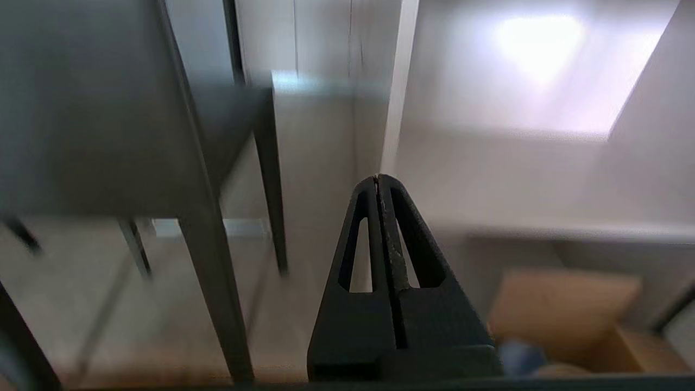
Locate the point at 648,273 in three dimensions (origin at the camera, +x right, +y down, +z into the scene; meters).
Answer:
(0.588, 0.152, 0.687)

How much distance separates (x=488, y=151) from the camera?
718mm

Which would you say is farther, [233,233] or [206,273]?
[233,233]

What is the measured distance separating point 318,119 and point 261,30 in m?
0.680

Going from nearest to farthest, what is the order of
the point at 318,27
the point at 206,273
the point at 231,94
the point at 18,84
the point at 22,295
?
the point at 18,84 → the point at 206,273 → the point at 231,94 → the point at 22,295 → the point at 318,27

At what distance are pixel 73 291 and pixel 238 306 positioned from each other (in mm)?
740

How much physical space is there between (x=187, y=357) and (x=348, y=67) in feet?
5.930

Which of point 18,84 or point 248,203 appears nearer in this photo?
point 18,84

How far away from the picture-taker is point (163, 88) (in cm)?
30.6

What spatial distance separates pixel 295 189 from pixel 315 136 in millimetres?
459

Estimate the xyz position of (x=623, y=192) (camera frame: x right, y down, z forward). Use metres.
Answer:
(0.482, -0.008, 0.615)

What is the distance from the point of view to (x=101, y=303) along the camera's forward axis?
916mm

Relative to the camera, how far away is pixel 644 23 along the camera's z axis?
674 mm

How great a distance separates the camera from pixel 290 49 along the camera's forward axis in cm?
211.5

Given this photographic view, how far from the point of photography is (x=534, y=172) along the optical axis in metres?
0.655

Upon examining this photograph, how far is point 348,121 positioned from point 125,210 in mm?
1574

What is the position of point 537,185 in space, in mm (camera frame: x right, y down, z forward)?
(330, -19, 617)

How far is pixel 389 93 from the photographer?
1.366 feet

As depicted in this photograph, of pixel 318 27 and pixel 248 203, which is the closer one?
pixel 248 203

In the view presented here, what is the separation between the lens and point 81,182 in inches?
13.88

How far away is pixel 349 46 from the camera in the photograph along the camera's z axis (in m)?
2.077

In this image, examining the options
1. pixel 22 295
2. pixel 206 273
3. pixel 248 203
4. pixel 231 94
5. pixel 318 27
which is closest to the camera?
pixel 206 273

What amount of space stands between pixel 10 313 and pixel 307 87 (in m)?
1.953
